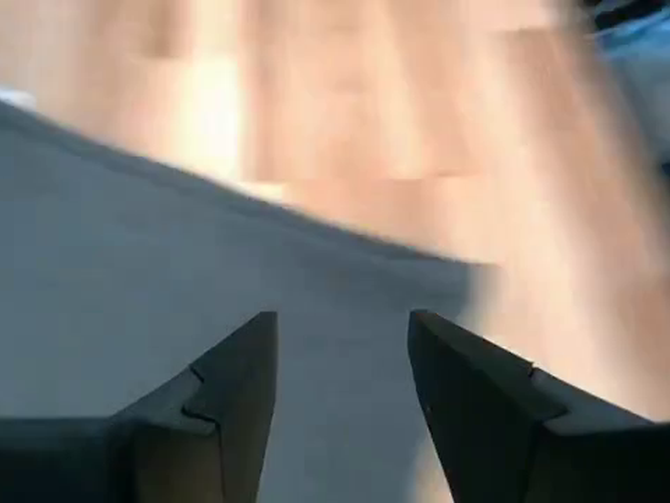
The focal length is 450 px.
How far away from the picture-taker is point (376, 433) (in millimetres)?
209

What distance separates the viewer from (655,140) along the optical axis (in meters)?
0.290

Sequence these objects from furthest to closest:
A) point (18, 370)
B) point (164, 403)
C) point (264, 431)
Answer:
point (18, 370), point (264, 431), point (164, 403)

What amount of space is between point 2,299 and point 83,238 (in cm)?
5.2

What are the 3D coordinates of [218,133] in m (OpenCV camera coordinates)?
(-0.075, -0.075, 0.285)

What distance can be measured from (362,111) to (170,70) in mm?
137

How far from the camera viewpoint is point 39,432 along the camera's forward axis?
0.110ft

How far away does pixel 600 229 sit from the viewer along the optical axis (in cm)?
25.8

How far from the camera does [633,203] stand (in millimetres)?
266

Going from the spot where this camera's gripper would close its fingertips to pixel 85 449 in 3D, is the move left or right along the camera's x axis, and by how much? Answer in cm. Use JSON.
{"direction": "left", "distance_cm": 2.2}

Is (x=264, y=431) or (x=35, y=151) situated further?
(x=35, y=151)

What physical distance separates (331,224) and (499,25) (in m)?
0.201

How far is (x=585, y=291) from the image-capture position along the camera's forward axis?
24.2 centimetres

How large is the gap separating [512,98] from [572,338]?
0.158 m

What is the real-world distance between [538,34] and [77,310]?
0.347 m

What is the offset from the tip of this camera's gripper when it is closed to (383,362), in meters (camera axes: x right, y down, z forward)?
(0.020, 0.035, 0.114)

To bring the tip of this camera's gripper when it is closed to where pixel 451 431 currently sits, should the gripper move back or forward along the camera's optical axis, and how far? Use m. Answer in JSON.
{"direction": "back", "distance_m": 0.025}

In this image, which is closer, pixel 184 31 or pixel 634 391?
pixel 634 391

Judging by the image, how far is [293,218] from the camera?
0.847 feet

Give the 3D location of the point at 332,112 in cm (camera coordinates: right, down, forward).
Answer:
(-0.2, -9.0, 29.3)

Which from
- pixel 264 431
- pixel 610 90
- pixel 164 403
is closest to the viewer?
pixel 164 403

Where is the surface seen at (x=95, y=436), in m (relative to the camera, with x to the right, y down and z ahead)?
(-0.018, 0.014, 0.033)

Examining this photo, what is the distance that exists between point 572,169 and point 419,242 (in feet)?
0.348

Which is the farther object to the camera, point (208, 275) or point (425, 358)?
point (208, 275)

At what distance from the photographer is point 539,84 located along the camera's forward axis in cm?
30.5

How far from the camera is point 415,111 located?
29.5 centimetres

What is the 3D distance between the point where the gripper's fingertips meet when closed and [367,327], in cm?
12.4
